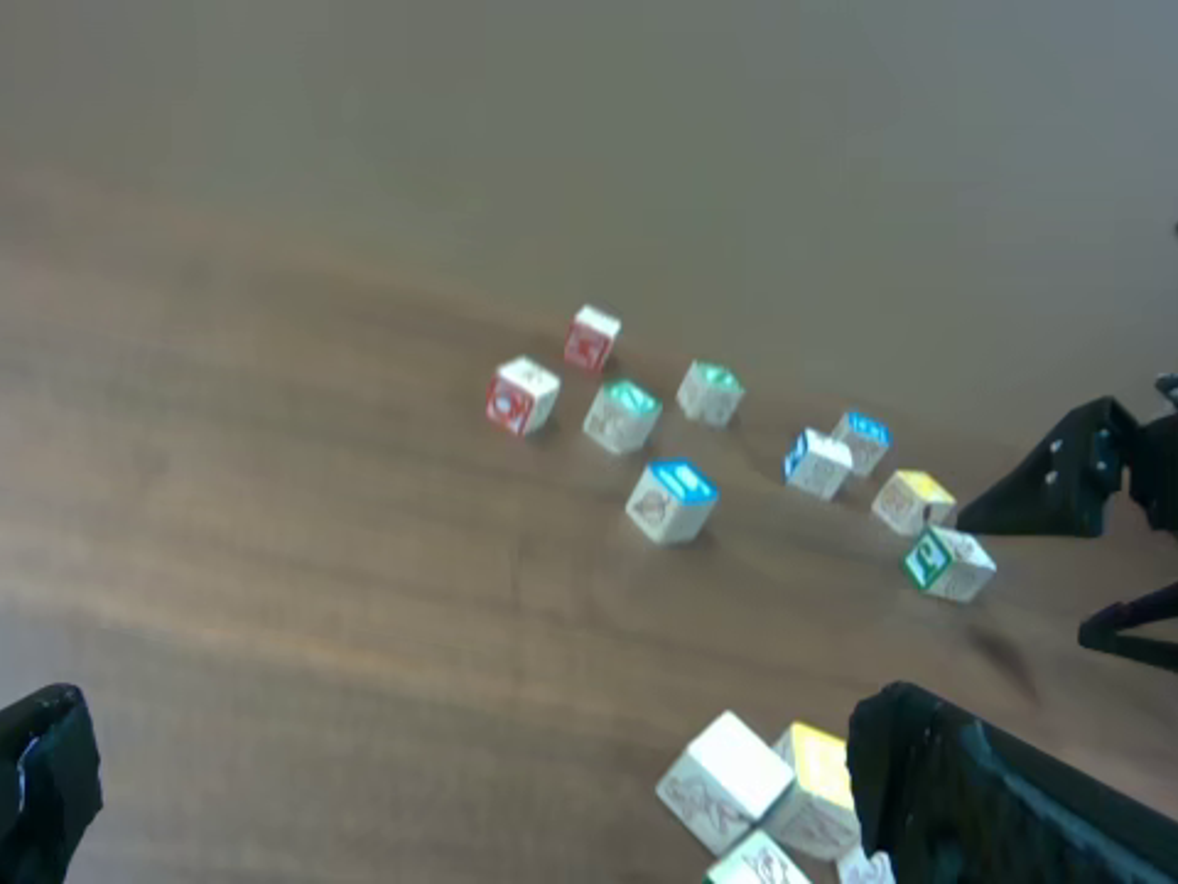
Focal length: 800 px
Which is further off, the cream cube at (914,504) or the white cube at (722,784)?
the cream cube
To pick up the white cube at (722,784), how wide is it across (mm)?
approximately 38 mm
Guess how far the numeral cube at (946,563) is from the lens. Answer in mm.
approximately 446 mm
